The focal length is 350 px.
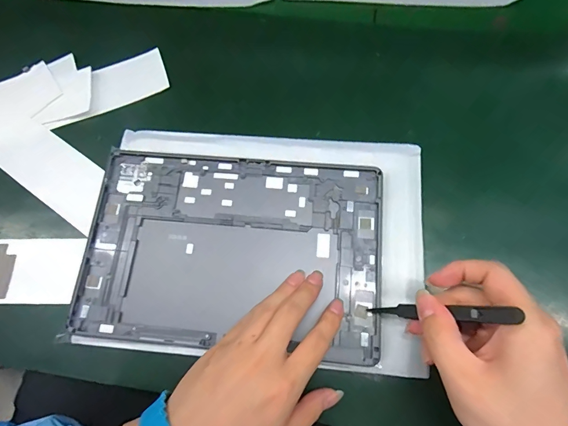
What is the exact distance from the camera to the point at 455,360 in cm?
20.8

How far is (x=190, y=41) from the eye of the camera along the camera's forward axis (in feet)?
1.293

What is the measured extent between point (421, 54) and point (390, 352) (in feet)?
0.954

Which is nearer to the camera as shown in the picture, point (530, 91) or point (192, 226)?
point (192, 226)

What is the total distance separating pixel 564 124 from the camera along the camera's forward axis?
13.90 inches

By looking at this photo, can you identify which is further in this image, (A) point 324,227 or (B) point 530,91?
(B) point 530,91

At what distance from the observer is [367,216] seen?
0.312 m

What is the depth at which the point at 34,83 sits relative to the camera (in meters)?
0.381

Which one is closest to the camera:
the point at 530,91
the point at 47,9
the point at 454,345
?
the point at 454,345

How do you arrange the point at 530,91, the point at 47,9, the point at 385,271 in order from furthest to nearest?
the point at 47,9
the point at 530,91
the point at 385,271

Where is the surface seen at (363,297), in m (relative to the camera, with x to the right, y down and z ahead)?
(0.066, 0.070, 0.292)

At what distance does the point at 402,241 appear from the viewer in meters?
0.302

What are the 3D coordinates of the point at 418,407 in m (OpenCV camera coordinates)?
(0.100, 0.145, 0.264)

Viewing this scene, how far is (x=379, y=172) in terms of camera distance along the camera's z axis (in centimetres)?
31.7

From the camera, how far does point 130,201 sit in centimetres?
32.7

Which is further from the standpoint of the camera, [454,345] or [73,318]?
[73,318]

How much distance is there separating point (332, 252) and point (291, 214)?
50 millimetres

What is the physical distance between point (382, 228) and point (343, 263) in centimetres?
4.5

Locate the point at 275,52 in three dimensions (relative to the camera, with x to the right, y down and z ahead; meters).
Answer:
(-0.009, -0.171, 0.377)

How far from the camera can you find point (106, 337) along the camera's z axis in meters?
0.291

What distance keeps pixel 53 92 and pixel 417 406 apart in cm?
45.2

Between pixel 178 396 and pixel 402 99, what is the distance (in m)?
0.335

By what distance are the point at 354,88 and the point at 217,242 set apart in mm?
203
